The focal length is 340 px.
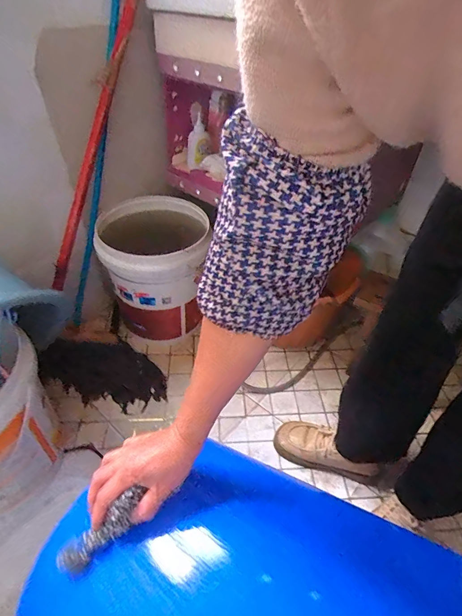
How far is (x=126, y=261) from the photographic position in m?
0.861

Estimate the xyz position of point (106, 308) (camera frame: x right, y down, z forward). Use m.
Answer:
(-0.391, 0.002, 1.077)

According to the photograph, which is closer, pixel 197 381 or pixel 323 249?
pixel 323 249

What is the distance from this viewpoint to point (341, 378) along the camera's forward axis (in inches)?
39.68

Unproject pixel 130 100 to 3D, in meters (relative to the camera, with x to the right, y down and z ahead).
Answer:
(-0.273, -0.563, 0.932)

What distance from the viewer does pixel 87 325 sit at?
104.7cm

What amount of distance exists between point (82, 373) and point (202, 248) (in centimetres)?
50.4

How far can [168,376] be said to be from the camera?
0.995 meters

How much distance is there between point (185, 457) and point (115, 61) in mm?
903

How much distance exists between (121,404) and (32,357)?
1.222 feet

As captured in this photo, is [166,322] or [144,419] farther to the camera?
[166,322]

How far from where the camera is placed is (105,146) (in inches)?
34.65

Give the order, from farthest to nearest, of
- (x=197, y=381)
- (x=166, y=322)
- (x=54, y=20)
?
(x=166, y=322), (x=54, y=20), (x=197, y=381)

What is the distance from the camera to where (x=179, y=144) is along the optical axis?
1.039 meters

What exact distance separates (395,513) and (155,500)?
539mm

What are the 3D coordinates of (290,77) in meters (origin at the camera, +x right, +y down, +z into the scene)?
(0.032, -0.123, 0.183)

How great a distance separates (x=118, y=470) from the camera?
0.385 m

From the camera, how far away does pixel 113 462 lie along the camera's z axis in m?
0.399

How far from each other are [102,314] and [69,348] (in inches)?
5.37

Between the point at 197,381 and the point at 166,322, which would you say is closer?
the point at 197,381

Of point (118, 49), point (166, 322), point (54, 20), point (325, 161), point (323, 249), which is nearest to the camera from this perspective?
point (325, 161)

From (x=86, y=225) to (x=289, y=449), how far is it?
2.545 feet

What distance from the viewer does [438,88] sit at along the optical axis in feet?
0.544
